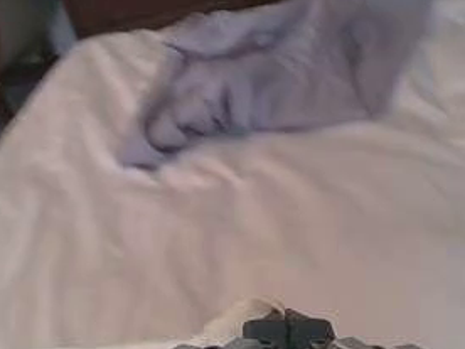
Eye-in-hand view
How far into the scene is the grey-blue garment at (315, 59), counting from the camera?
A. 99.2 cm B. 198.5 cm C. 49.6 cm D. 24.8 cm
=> A. 99.2 cm
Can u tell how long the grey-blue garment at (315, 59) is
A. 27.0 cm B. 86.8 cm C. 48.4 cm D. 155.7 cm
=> C. 48.4 cm
